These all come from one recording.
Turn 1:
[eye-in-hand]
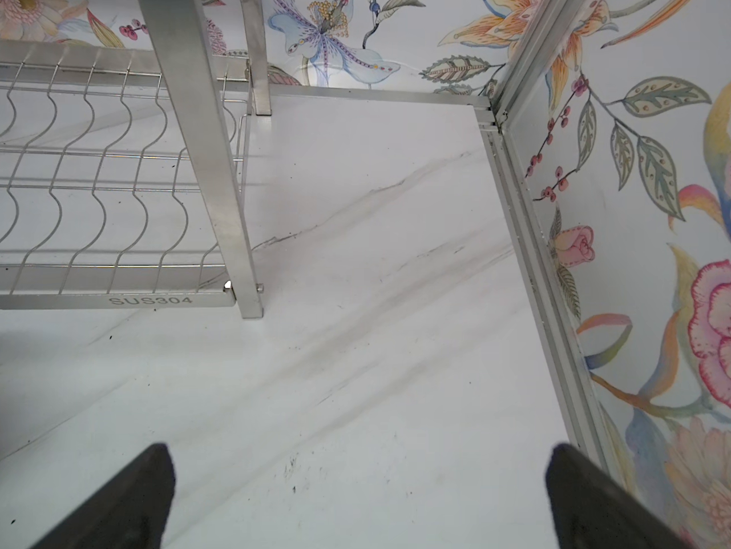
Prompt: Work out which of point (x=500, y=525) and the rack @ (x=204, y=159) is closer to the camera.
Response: The rack @ (x=204, y=159) is nearer the lens.

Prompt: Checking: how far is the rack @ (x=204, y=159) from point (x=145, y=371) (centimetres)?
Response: roughly 24.3 centimetres

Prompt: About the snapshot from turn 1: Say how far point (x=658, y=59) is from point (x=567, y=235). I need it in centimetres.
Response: It's about 20.0 centimetres.

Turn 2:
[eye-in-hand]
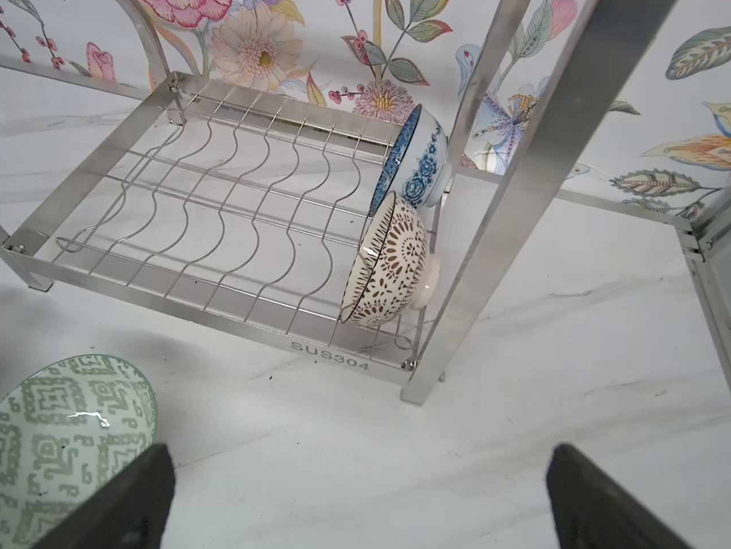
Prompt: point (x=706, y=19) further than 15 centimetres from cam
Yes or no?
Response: Yes.

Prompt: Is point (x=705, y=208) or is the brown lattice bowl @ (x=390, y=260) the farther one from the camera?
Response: That would be point (x=705, y=208).

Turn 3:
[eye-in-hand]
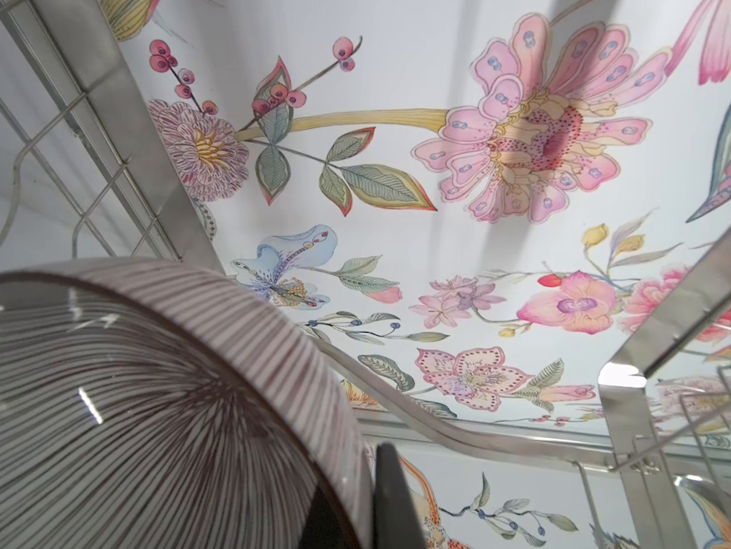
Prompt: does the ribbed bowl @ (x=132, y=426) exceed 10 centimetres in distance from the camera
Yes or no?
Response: Yes.

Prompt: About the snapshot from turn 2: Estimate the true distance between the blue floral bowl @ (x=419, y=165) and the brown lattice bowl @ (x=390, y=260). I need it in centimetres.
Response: Somewhere around 11.3 centimetres.

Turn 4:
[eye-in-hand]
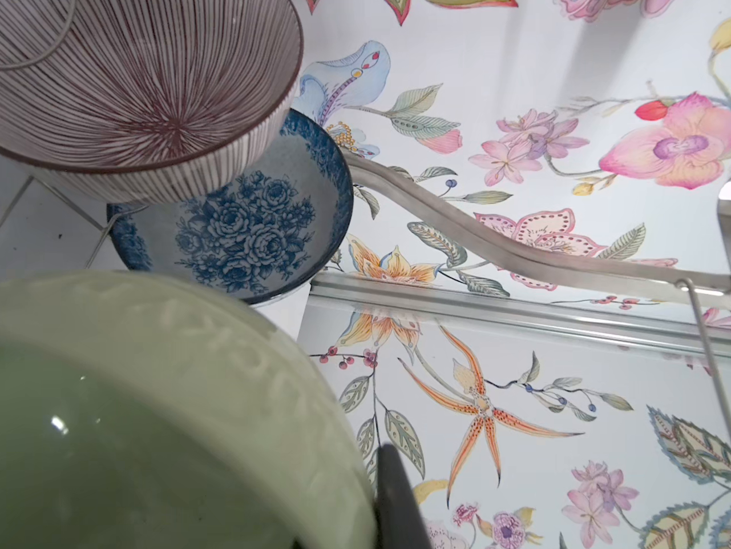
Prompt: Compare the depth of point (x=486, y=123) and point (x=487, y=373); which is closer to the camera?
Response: Going with point (x=486, y=123).

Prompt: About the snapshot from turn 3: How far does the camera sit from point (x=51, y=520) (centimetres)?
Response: It's roughly 11.1 centimetres from the lens.

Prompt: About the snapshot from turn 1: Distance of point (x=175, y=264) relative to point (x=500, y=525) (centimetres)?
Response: The distance is about 38.3 centimetres.

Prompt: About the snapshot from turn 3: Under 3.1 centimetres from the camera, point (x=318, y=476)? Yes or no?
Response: No.

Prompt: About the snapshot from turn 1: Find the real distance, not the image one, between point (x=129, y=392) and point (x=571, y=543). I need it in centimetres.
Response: It's about 36.4 centimetres.

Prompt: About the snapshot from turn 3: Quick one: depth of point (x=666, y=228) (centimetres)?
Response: About 31.0 centimetres.

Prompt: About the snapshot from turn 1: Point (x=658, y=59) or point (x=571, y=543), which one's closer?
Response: Point (x=571, y=543).

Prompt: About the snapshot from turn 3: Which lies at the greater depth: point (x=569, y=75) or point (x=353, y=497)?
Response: Point (x=569, y=75).

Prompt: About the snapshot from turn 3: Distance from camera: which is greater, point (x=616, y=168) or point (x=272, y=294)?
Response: Farther: point (x=272, y=294)

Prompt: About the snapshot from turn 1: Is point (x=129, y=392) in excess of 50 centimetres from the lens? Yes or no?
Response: No.

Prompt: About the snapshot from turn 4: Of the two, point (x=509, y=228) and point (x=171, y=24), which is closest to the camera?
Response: That would be point (x=171, y=24).

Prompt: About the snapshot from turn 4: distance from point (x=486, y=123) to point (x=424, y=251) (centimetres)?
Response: Best guess: 22.0 centimetres.

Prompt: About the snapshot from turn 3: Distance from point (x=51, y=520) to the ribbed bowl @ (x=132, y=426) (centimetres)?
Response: The distance is about 2.8 centimetres.

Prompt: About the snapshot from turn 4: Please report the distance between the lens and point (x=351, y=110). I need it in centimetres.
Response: Its depth is about 35.5 centimetres.

